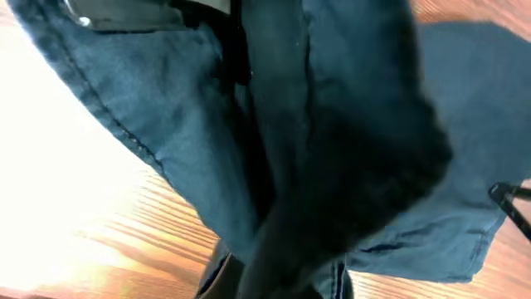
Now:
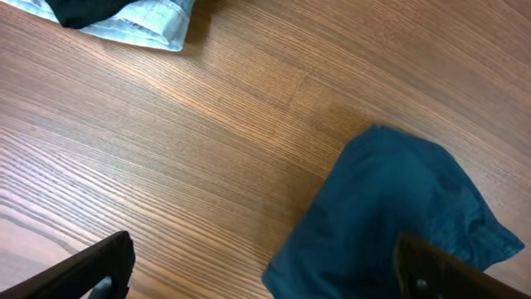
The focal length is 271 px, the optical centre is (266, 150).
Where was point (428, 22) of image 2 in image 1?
out of view
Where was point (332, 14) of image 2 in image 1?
out of view
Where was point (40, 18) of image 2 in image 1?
out of view
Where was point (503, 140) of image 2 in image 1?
out of view
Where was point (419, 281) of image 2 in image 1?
on the gripper
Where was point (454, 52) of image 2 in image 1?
out of view
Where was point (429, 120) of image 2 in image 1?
out of view
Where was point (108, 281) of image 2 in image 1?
on the gripper
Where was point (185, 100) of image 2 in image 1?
out of view
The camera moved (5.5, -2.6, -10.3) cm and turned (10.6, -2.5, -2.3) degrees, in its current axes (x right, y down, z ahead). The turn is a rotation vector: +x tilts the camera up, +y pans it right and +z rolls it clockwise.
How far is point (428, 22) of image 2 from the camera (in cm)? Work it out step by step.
In image 1: out of view, so can't triangulate
Depth ~ 32.1 cm
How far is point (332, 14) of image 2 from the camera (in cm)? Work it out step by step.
In image 1: out of view, so can't triangulate
Depth ~ 31.3 cm
